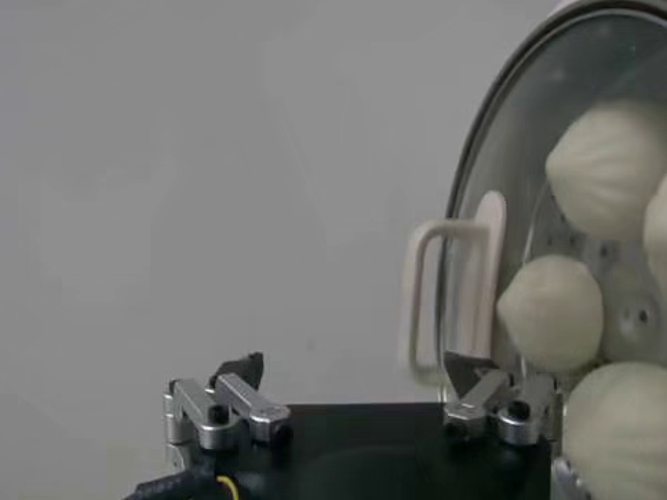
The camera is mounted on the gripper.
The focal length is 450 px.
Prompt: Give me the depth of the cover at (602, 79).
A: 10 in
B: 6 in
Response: A

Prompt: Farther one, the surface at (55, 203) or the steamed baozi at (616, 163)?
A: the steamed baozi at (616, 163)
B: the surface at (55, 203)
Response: B

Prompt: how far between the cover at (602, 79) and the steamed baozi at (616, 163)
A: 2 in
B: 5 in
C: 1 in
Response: A

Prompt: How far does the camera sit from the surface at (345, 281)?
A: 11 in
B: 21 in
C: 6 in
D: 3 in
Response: B

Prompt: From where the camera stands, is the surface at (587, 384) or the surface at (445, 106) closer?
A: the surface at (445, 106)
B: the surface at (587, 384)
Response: B

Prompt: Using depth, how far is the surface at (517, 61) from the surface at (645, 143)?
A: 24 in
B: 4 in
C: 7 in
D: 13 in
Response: B

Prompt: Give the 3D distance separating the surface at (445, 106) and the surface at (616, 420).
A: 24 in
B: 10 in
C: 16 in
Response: C

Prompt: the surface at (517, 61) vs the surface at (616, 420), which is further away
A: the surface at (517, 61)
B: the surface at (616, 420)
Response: A

